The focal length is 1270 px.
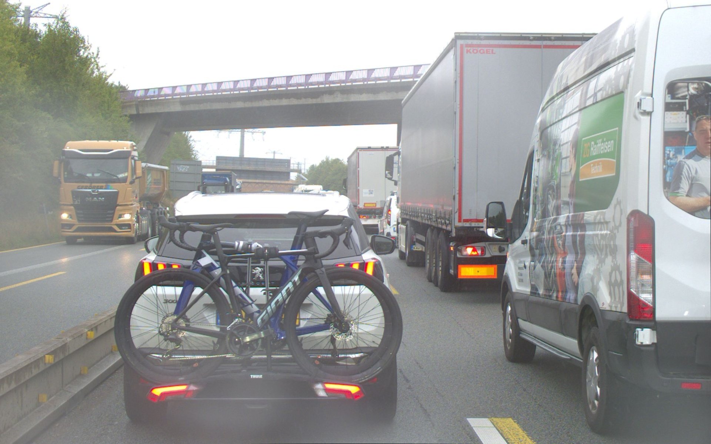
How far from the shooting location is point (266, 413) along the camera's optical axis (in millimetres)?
7109

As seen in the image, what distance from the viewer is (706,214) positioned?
278 inches

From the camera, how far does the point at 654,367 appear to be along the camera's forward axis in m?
7.02

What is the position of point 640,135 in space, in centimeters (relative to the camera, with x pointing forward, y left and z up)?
(733, -166, 47)

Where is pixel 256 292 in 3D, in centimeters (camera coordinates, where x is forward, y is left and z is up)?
(745, 57, -44)

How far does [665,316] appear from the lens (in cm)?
707

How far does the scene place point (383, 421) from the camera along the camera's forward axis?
720 cm

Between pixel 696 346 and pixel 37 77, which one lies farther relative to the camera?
pixel 37 77

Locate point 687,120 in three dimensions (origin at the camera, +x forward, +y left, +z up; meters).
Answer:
(7.11, -1.88, 0.54)

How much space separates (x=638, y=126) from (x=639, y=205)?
452 millimetres

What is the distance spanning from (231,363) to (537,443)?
2208 mm

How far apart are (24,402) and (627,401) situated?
3612mm

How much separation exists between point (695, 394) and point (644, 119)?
1.59 meters

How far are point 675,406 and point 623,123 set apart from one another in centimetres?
169

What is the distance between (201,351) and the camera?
751 cm

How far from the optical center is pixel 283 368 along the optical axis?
7.44 m

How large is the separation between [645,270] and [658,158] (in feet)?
2.11

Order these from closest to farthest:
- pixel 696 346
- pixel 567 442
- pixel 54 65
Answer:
1. pixel 696 346
2. pixel 567 442
3. pixel 54 65

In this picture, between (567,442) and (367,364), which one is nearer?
(367,364)

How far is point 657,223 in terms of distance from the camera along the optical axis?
717 cm

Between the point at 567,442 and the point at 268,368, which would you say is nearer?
the point at 268,368

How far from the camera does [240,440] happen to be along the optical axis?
7.09 m

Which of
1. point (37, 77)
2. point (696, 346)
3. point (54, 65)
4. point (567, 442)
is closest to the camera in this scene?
point (696, 346)
